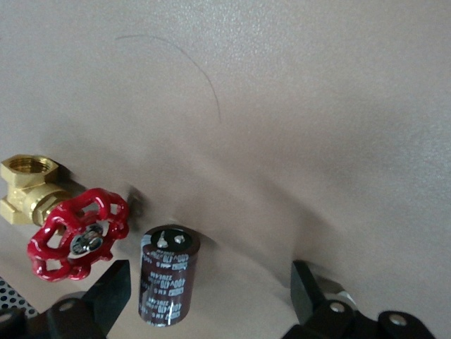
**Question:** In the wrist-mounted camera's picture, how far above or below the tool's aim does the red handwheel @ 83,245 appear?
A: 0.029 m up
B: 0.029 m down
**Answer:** A: 0.029 m up

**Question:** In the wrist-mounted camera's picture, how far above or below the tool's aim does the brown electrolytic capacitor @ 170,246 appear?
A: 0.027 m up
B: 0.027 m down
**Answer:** A: 0.027 m up

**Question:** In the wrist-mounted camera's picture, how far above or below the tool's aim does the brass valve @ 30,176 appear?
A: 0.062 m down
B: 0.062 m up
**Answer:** B: 0.062 m up

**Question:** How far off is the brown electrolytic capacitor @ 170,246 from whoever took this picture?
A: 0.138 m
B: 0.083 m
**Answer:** A: 0.138 m

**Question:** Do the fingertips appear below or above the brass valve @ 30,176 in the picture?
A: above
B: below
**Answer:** B: below

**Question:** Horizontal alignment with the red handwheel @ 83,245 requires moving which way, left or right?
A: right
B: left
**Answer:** B: left

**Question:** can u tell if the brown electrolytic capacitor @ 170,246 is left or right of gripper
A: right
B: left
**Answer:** B: left

